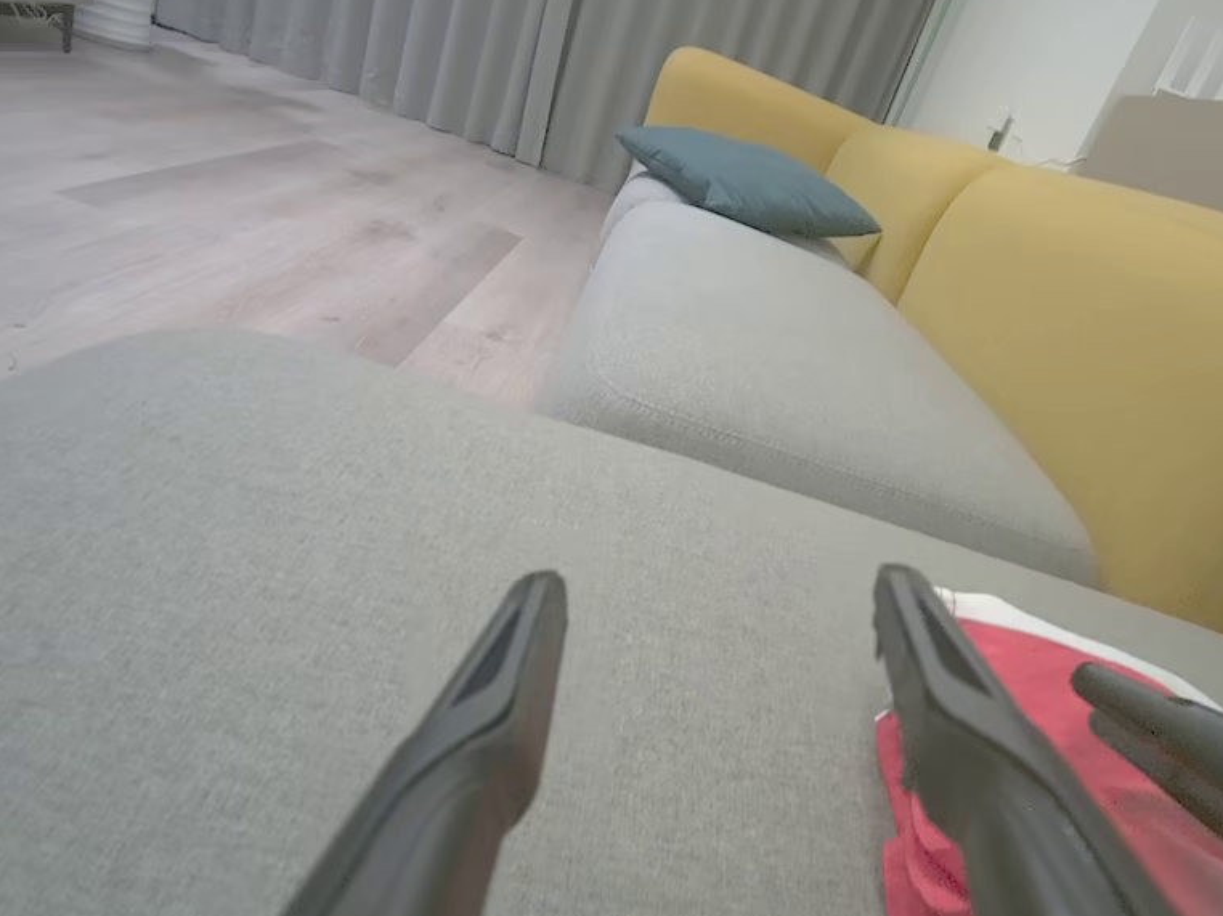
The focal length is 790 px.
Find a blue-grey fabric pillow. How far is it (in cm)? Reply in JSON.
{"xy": [739, 180], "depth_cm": 164.8}
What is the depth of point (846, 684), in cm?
33.1
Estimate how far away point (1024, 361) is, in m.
1.113
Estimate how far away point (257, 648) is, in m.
0.245
